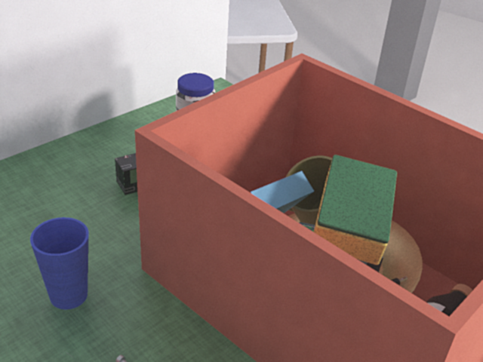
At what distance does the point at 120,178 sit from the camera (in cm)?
96.9

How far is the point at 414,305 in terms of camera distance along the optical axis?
53.1 centimetres

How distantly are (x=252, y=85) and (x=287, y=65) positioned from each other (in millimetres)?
73

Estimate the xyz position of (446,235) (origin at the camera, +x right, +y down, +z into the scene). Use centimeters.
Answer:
(27.0, 7.2, 83.9)

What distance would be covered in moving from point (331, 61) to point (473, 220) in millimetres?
2432

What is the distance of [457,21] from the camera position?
3640 mm

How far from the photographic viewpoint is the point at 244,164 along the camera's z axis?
89.7 centimetres

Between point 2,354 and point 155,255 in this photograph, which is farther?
point 155,255

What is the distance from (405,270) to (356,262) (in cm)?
24.1

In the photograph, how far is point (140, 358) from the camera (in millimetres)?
737

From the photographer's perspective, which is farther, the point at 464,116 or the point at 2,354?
the point at 464,116

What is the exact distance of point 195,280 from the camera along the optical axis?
2.499 ft

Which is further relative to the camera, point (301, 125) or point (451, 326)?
point (301, 125)

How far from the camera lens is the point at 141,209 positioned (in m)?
0.782

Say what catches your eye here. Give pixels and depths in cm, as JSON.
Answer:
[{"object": "cup", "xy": [63, 267], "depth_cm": 73.4}]

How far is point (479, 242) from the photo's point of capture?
807 mm

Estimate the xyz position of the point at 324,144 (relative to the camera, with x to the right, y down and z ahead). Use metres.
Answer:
(0.120, -0.053, 0.924)

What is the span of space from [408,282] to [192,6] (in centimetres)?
64.6
